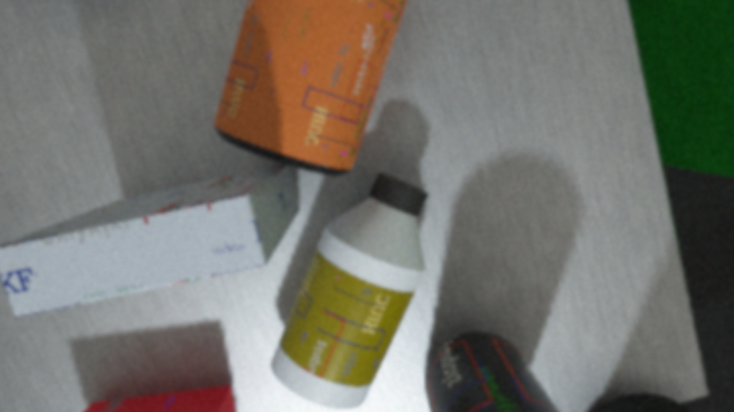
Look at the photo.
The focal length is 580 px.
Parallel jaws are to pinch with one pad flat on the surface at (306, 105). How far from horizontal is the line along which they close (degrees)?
77°
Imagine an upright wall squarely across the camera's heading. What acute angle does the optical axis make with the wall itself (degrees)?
9°
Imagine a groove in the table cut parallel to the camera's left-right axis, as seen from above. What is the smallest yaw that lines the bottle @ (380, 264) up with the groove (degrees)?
67°
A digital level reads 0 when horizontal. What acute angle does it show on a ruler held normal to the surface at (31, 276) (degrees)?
90°
